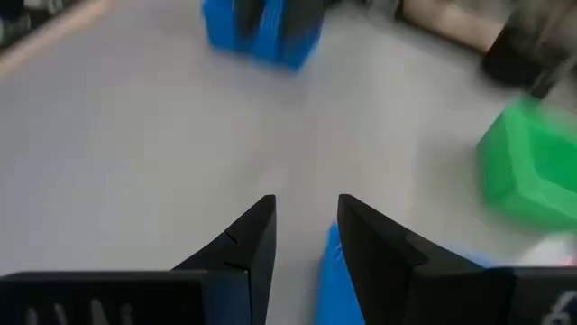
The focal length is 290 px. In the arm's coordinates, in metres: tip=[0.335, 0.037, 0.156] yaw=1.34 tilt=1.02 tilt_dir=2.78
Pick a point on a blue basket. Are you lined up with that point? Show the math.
Blue basket: at (287, 53)
Where the gripper would land, going straight down: (255, 303)
Offset right in the image ≈ 0.016 m
Offset up in the image ≈ 0.304 m
Image right, in the arm's axes = (cos(yaw), sin(yaw)) = (cos(1.34), sin(1.34)) = (0.229, 0.973)
Image up, in the arm's axes = (-sin(yaw), cos(yaw)) = (-0.973, 0.229)
Move = offset right × image right + offset up × image up = 0.016 × (0.229, 0.973) + 0.304 × (-0.973, 0.229) = (-0.292, 0.085) m
New position = tip + move = (0.335, 0.037) + (-0.292, 0.085) = (0.043, 0.122) m
Length of the move = √((-0.292)² + 0.085²) = 0.304 m
Lined up (within 0.02 m)? 0.304 ≥ 0.02, so no
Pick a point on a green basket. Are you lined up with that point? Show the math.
Green basket: at (527, 144)
Where the gripper would land, going straight down: (255, 303)
Offset right in the image ≈ 0.291 m
Offset up in the image ≈ 0.166 m
Image right, in the arm's axes = (cos(yaw), sin(yaw)) = (cos(1.34), sin(1.34)) = (0.229, 0.973)
Image up, in the arm's axes = (-sin(yaw), cos(yaw)) = (-0.973, 0.229)
Move = offset right × image right + offset up × image up = 0.291 × (0.229, 0.973) + 0.166 × (-0.973, 0.229) = (-0.095, 0.321) m
New position = tip + move = (0.335, 0.037) + (-0.095, 0.321) = (0.240, 0.358) m
Length of the move = √((-0.095)² + 0.321²) = 0.335 m
Lined up (within 0.02 m)? 0.335 ≥ 0.02, so no
